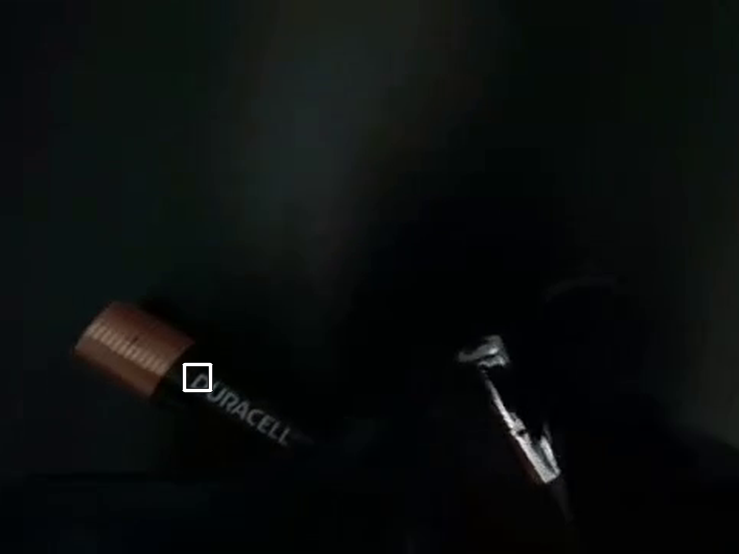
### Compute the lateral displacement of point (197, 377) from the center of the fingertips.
left by 5.6 cm

